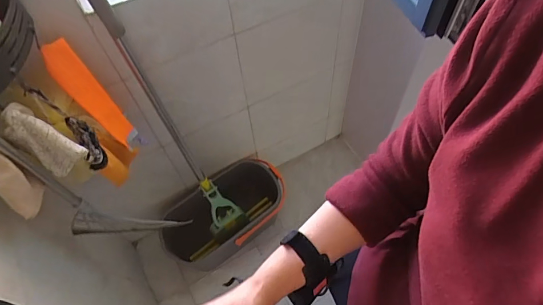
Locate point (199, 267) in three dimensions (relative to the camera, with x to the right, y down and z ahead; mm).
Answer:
(-244, 392, 1235)

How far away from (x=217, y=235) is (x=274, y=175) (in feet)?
0.96

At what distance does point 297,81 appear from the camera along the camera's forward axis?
1172mm

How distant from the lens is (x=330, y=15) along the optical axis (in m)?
1.05

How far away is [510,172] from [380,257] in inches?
11.46

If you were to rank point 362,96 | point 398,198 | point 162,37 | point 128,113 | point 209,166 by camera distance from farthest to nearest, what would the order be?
point 362,96, point 209,166, point 128,113, point 162,37, point 398,198

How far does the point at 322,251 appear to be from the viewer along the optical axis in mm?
411

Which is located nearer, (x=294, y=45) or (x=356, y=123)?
(x=294, y=45)

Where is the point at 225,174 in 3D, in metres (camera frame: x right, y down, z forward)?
(-0.162, 0.078, 1.274)

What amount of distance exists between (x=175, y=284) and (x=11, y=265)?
0.66 m

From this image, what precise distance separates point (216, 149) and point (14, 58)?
2.359 ft

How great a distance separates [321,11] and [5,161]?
0.82 meters

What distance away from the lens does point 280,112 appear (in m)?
1.24

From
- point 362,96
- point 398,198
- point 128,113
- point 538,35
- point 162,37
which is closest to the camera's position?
point 538,35

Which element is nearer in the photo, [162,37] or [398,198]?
[398,198]

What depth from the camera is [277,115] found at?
125.0cm

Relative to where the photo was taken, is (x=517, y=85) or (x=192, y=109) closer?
(x=517, y=85)

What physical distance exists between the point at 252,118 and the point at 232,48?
11.95 inches

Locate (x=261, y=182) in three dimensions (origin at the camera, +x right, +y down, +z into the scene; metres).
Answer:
(-0.038, 0.113, 1.347)

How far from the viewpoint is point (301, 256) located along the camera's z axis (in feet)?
1.32

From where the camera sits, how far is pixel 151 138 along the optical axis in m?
1.06

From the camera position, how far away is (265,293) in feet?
1.27

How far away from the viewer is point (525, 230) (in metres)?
0.21
